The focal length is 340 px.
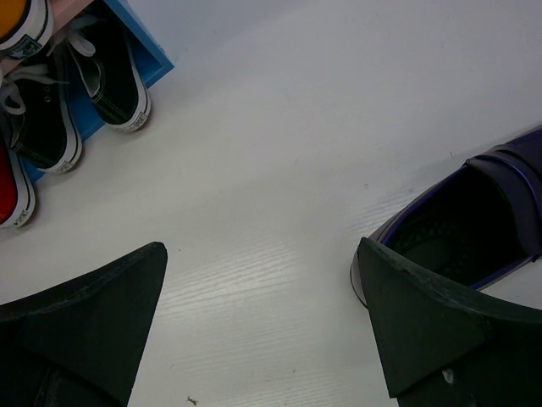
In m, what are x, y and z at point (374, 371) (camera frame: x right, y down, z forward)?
(0.096, 0.156, 0.313)

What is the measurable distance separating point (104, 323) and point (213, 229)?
29.4 cm

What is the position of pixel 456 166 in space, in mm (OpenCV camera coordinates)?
(187, -40, 338)

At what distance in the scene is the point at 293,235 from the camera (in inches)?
14.31

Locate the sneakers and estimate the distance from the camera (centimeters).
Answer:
(118,85), 39.8 centimeters

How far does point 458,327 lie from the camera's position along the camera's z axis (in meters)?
0.070

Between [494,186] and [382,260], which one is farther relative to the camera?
[494,186]

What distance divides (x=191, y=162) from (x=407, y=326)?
36.2 cm

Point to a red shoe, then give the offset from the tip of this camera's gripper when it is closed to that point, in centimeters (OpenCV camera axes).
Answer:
(12, 191), offset (-32.8, -3.8, 27.4)

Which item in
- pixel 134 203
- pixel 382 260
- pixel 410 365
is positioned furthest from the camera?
pixel 134 203

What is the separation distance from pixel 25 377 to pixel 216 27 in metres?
0.482

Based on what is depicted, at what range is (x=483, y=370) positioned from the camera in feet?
0.205

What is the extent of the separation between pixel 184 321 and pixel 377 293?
299 mm

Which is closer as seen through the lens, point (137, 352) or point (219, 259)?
point (137, 352)

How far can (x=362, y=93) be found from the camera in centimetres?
38.2

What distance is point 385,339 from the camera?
0.116 m

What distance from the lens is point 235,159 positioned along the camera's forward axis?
1.322 feet

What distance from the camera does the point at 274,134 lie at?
39.8 centimetres

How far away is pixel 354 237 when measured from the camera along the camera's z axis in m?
0.347
